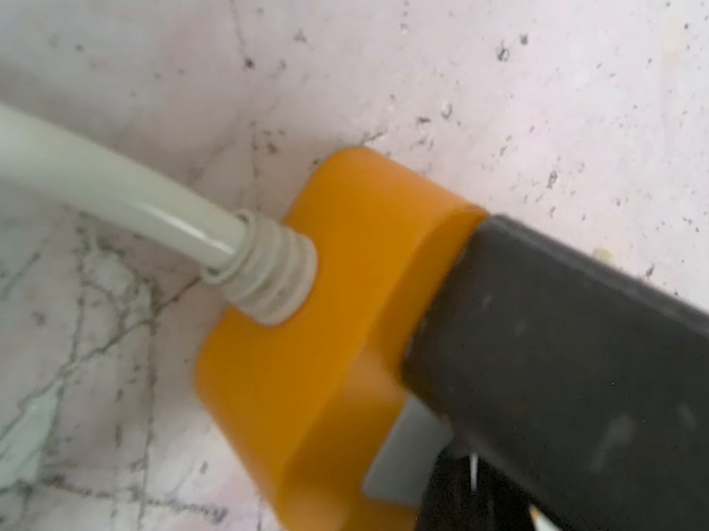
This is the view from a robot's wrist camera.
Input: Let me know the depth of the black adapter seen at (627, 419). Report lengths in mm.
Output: 66 millimetres
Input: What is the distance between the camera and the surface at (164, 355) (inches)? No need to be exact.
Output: 4 inches
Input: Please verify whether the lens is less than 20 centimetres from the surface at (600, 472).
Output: yes
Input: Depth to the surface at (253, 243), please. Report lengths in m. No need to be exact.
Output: 0.09 metres
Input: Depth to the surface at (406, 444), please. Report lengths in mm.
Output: 95 millimetres
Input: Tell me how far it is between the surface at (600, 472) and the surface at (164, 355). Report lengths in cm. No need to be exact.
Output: 7 centimetres
